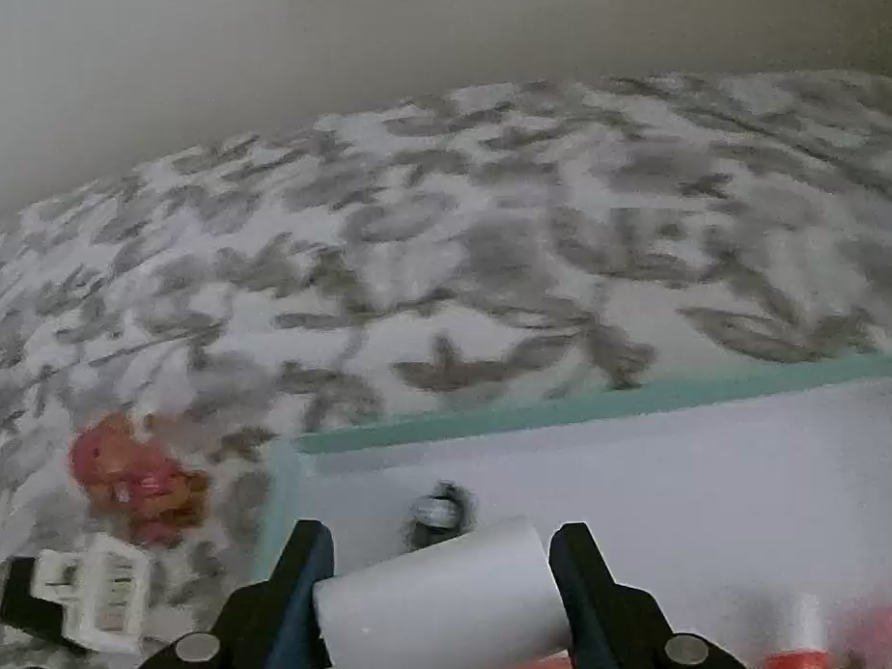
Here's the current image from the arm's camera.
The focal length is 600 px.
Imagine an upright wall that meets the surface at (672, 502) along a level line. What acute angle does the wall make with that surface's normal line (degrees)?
0 deg
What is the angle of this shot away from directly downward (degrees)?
42 deg
